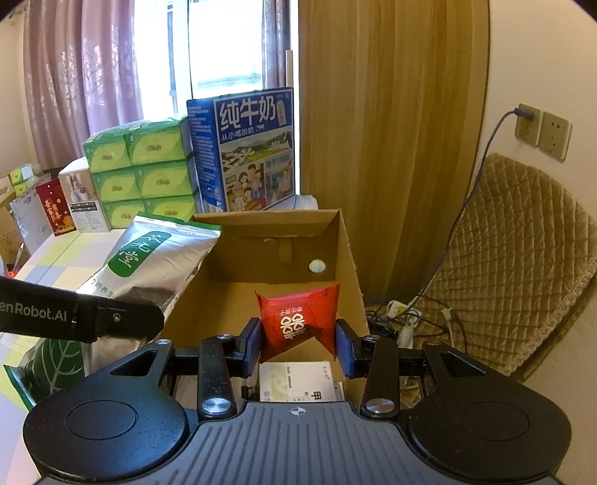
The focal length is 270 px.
the spot at pixel (364,272) camera depth: 0.89 metres
Distance (the spot at pixel (99,281), the spot at pixel (459,325)): 0.77 metres
range to the spot at pixel (269,28): 1.01 metres
camera range to the spot at pixel (99,281): 0.13 metres
